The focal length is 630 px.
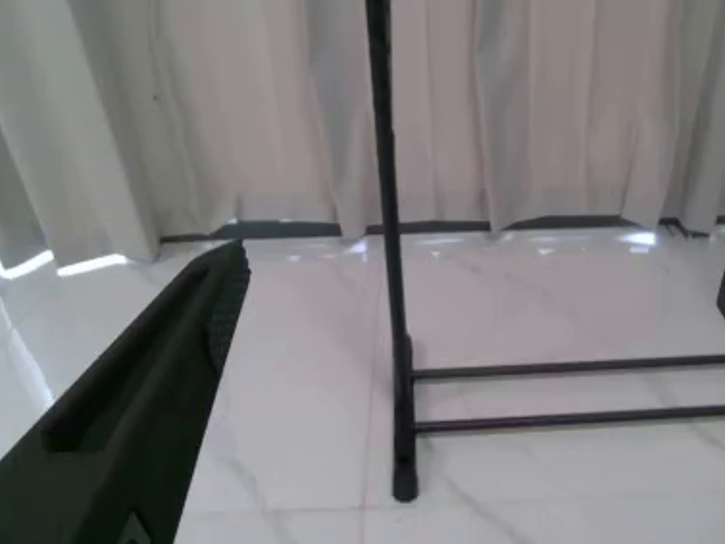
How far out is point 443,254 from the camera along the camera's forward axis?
1.62 meters

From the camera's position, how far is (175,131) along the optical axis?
163.2 centimetres

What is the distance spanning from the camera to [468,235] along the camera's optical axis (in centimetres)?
167.9

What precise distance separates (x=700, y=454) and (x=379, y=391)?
0.57m

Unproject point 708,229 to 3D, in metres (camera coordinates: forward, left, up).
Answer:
(1.563, -0.930, 0.114)

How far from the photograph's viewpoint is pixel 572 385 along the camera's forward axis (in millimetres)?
1135

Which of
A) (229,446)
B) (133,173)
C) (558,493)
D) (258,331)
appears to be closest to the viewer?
(558,493)

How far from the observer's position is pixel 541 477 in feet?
3.14

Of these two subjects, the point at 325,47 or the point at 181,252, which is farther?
the point at 181,252

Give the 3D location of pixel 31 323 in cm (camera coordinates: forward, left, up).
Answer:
(147.5, 73.2, -11.7)

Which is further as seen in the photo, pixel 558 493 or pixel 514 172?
pixel 514 172

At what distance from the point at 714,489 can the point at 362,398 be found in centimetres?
61.4

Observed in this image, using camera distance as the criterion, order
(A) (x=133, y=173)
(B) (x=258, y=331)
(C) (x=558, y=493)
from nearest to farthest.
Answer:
(C) (x=558, y=493)
(B) (x=258, y=331)
(A) (x=133, y=173)

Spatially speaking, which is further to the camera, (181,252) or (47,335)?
(181,252)

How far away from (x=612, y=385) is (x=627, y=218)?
0.67m

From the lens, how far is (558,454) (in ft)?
3.26

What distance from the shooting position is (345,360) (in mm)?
1279

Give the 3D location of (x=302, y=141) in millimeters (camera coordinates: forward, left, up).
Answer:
(1613, 145, 332)

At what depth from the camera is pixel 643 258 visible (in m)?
1.53

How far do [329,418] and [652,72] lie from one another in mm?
1147

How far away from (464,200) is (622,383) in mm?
722

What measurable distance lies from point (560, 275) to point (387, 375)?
544mm

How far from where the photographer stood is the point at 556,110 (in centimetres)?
157.1
